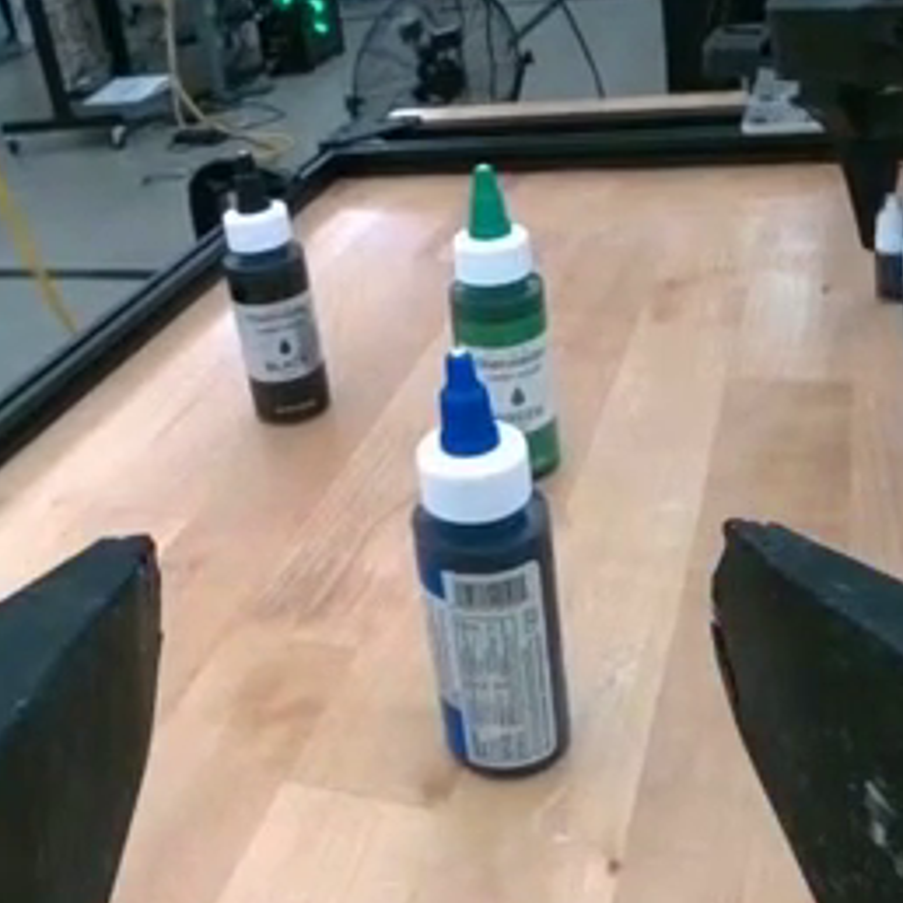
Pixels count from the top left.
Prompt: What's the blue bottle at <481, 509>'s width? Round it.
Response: About 3 centimetres.

